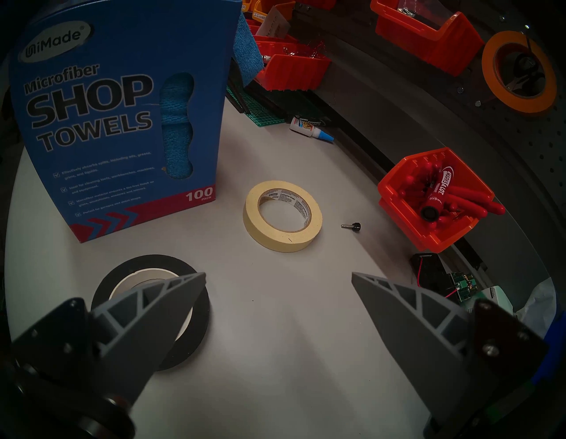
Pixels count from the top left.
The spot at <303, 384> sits 20.3 cm from the camera.
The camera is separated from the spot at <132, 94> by 14.6 cm.
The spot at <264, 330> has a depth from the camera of 22.7 cm.
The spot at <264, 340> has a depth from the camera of 22.1 cm.
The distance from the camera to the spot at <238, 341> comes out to 21.3 cm.
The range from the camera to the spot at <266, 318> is 23.6 cm.
